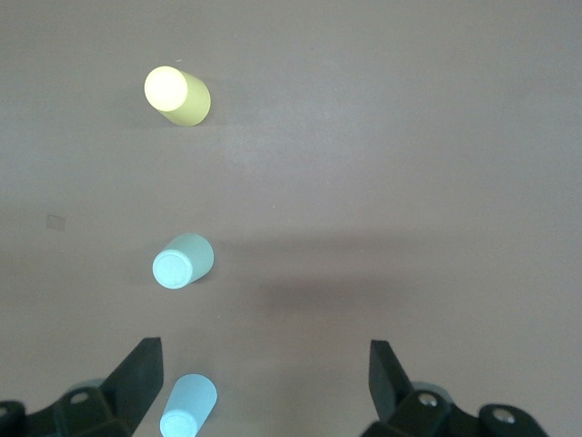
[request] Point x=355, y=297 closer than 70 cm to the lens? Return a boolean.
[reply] true
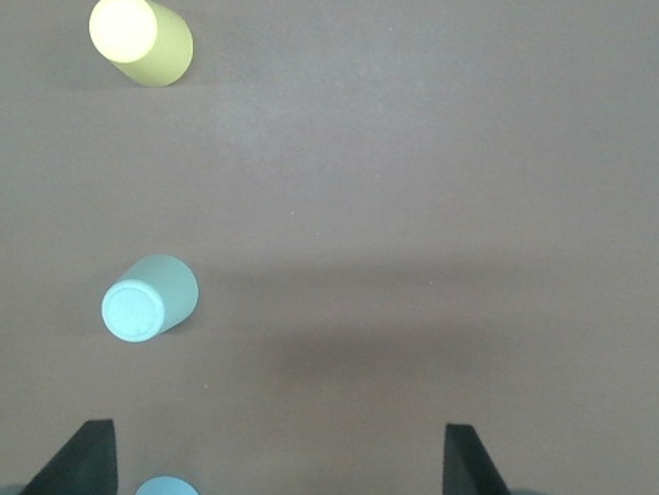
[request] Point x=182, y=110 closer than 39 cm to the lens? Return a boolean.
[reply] false
